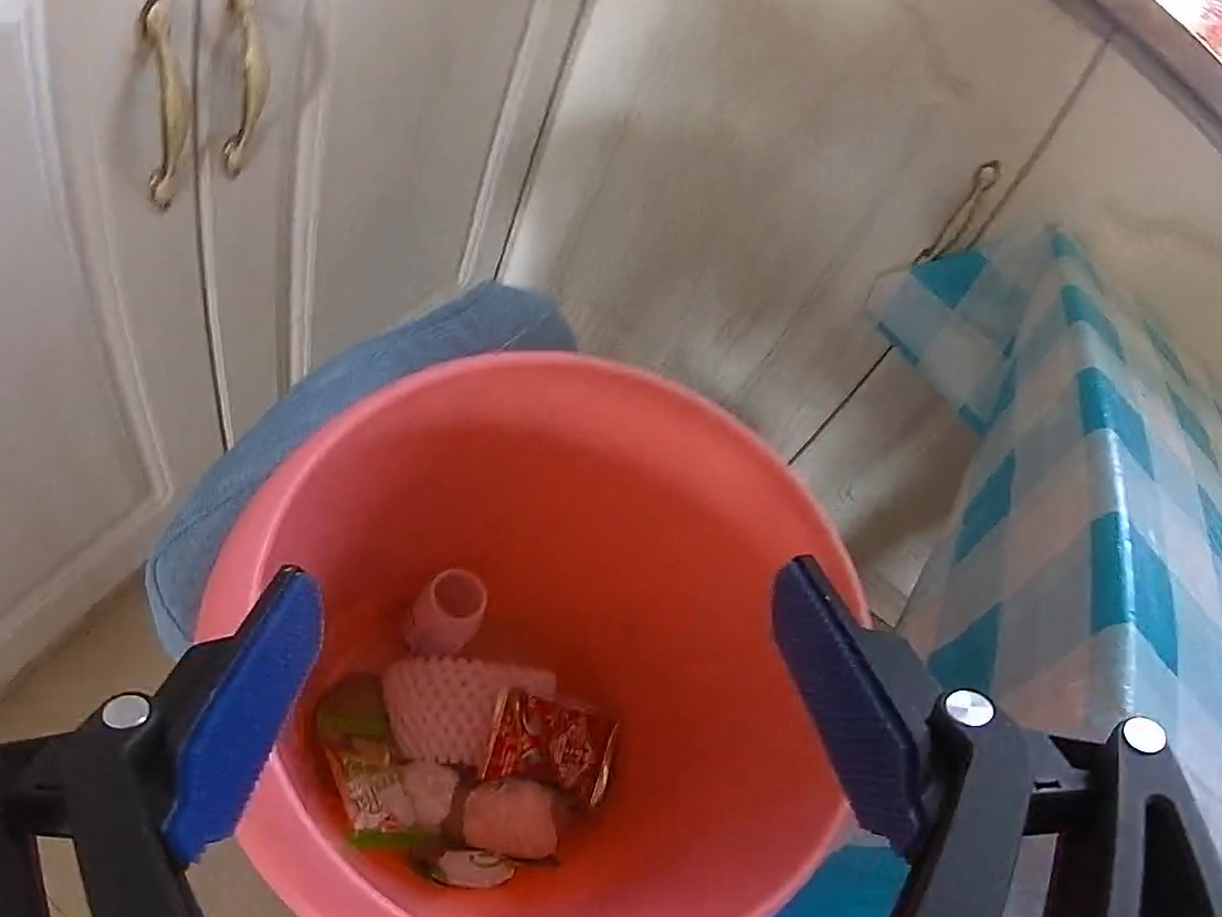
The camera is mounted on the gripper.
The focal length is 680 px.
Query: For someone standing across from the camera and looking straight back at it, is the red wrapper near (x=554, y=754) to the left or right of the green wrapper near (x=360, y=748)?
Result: left
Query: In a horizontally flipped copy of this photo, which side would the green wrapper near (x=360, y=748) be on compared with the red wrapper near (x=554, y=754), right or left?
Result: right
